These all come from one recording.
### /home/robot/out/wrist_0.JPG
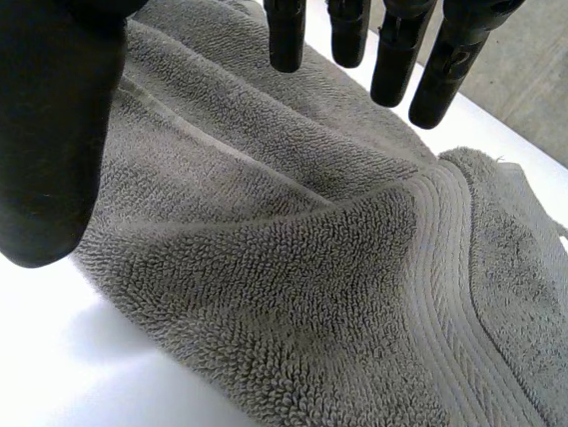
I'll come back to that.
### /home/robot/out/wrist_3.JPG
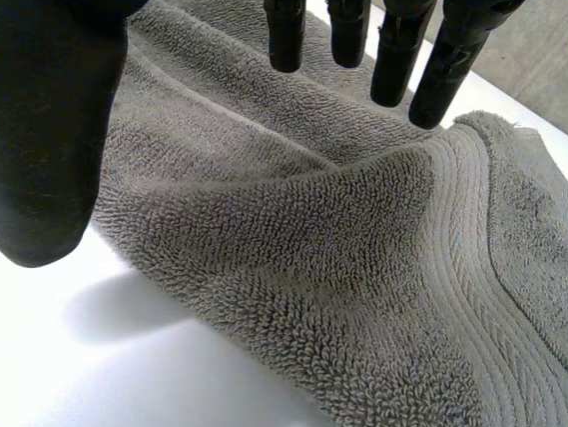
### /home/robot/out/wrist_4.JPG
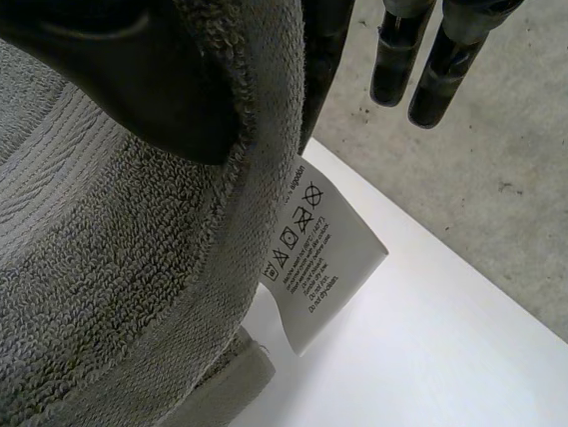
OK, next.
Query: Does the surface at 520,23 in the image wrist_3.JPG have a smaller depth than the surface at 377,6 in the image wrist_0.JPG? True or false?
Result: true
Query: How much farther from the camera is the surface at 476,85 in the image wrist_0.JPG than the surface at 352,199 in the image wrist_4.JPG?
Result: 128 millimetres
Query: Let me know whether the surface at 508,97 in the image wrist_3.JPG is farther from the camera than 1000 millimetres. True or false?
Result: false
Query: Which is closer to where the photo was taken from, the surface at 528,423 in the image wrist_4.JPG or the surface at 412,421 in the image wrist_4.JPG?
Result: the surface at 412,421 in the image wrist_4.JPG
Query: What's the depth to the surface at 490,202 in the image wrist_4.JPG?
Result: 511 millimetres
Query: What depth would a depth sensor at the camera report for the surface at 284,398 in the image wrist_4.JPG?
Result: 247 millimetres
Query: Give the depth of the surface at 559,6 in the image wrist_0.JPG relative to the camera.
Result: 538 millimetres
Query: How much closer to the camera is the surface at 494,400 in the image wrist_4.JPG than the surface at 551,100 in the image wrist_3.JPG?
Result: 221 millimetres
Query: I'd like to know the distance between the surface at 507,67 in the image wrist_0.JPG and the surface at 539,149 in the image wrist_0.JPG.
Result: 132 millimetres
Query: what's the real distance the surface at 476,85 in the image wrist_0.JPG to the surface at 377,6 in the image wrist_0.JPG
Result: 246 millimetres
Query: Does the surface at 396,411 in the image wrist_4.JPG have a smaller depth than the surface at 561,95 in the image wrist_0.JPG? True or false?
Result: true
